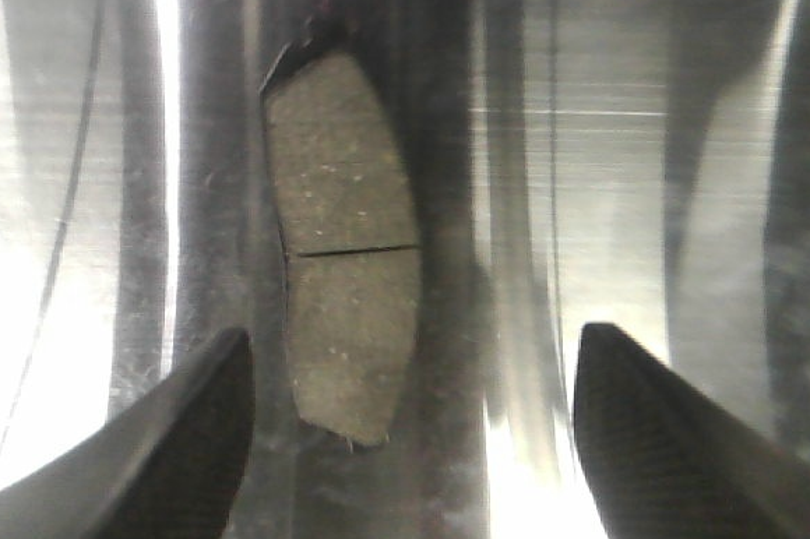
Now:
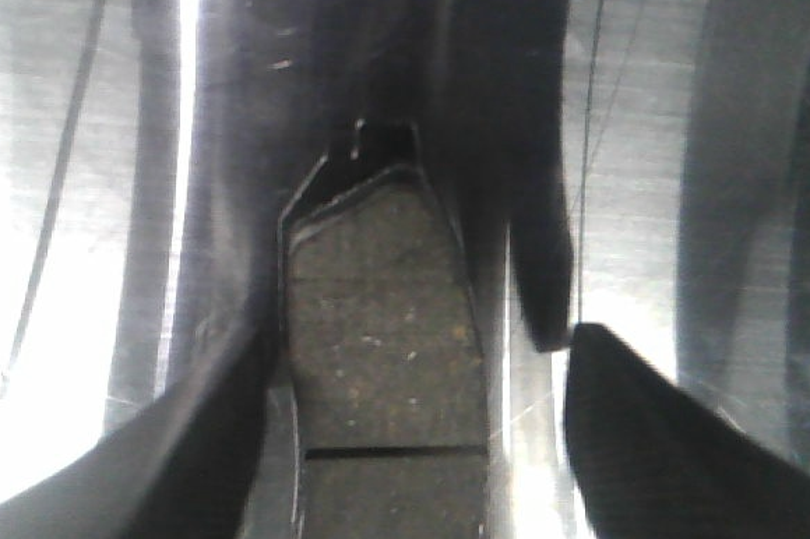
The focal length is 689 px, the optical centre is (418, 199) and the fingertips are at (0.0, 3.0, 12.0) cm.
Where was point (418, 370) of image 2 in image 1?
[363, 189]
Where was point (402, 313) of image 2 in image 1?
[348, 146]
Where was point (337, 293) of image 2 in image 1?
[301, 133]
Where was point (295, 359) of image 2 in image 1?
[276, 185]
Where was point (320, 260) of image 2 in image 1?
[287, 109]
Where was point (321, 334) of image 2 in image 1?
[293, 165]
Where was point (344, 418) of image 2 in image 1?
[314, 229]
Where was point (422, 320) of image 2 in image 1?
[362, 150]
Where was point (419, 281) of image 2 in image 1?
[358, 121]
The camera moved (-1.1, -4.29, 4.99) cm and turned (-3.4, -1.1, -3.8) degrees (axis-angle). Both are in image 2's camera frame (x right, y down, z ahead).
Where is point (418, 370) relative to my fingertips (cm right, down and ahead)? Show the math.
In image 1: (363, 189)
Lens distortion: small
Corrected for the turn = (363, 189) rotated by (3.4, 1.1, 3.8) degrees = (378, 145)
Shift in y = 145 − 370 = -225 px
Pixels from centre = 145 − 199 = -54 px
Depth = (focal length × move down − pixels from centre × move ahead) ÷ shift = (689 × (-4.29) − (-54) × 4.99) ÷ (-225) = (-2955.81 − (-269.46)) ÷ (-225) = -2686.35 ÷ (-225) = 11.9 cm
Right of the camera = (x − centre x) × depth ÷ focal length = (418 − 418) × 11.9 ÷ 689 = 0.0 cm
Down from the camera = (y − centre y) × depth ÷ focal length = (370 − 199) × 11.9 ÷ 689 = 3.0 cm
From the fingertips = (right, down, depth) − fingertips = (0.0, 3.0, 11.9) − (0.0, 3.0, 12.0) = (0.0, 0.0, -0.1) cm
If I closed now, would that point be between the fingertips? yes
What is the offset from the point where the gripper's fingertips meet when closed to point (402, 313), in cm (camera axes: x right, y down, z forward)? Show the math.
In image 1: (348, 146)
Lens distortion: small
Corrected for the turn = (348, 146) rotated by (3.4, 1.1, 3.8) degrees = (366, 101)
Shift in y = 101 − 313 = -212 px
Pixels from centre = 101 − 199 = -98 px
Depth = (focal length × move down − pixels from centre × move ahead) ÷ shift = (689 × (-4.29) − (-98) × 4.99) ÷ (-212) = (-2955.81 − (-489.02)) ÷ (-212) = -2466.79 ÷ (-212) = 11.6 cm
Right of the camera = (x − centre x) × depth ÷ focal length = (402 − 418) × 11.6 ÷ 689 = -0.3 cm
Down from the camera = (y − centre y) × depth ÷ focal length = (313 − 199) × 11.6 ÷ 689 = 1.9 cm
From the fingertips = (right, down, depth) − fingertips = (-0.3, 1.9, 11.6) − (0.0, 3.0, 12.0) = (-0.3, -1.1, -0.4) cm
If I closed now, would that point be between the fingertips? maybe
